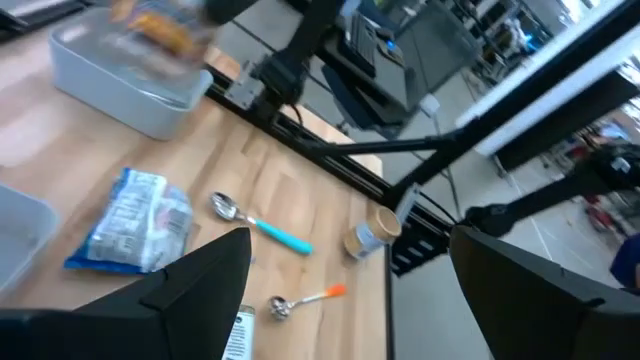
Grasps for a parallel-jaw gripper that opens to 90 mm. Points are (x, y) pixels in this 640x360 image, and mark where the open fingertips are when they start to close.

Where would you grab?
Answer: [[206, 212], [240, 204]]

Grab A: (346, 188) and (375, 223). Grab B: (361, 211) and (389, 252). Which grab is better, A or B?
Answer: B

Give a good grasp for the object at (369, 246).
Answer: [[365, 211], [391, 247]]

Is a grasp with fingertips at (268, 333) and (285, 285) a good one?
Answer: Yes

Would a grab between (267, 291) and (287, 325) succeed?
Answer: Yes

